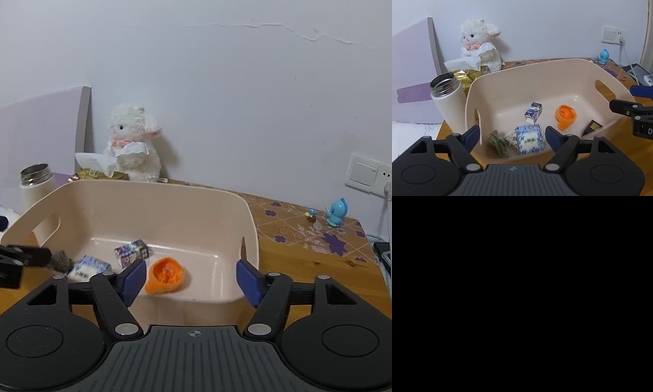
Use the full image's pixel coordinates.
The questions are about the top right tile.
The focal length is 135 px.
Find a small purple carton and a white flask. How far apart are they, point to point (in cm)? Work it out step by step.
Small purple carton: at (533, 112), depth ≈ 30.2 cm
White flask: at (447, 104), depth ≈ 21.3 cm
Gap in the image plane ≈ 15.9 cm
Depth gap = 30.2 - 21.3 = 8.9 cm
Distance = √(gap in the image plane² + depth gap²) = √(15.9² + 8.9²) = 18.2 cm
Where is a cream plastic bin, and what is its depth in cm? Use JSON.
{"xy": [548, 75], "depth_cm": 31.3}
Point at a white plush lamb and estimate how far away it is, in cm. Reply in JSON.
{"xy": [478, 46], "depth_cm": 42.8}
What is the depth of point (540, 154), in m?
0.13
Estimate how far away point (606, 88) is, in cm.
37.2
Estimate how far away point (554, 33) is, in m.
0.51
